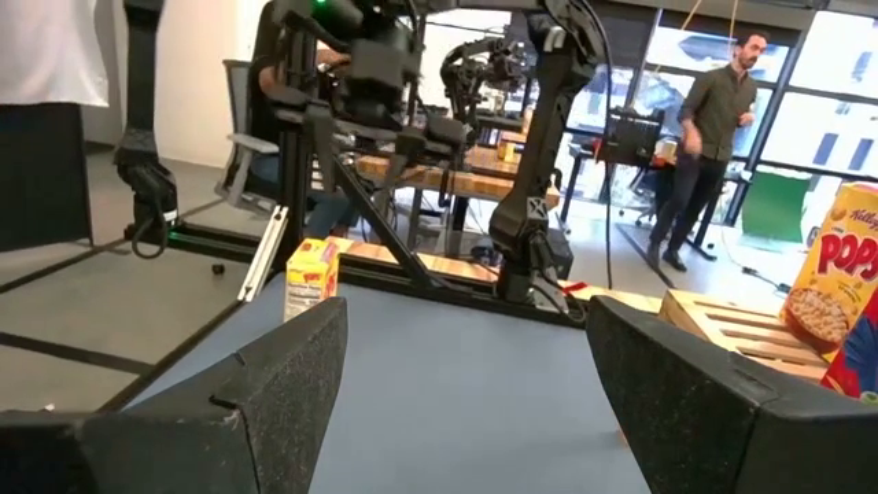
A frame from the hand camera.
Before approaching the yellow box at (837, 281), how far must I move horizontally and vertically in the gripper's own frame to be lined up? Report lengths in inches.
11 inches to the right, 3 inches down

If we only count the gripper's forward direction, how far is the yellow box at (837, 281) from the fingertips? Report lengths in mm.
approximately 193 millimetres

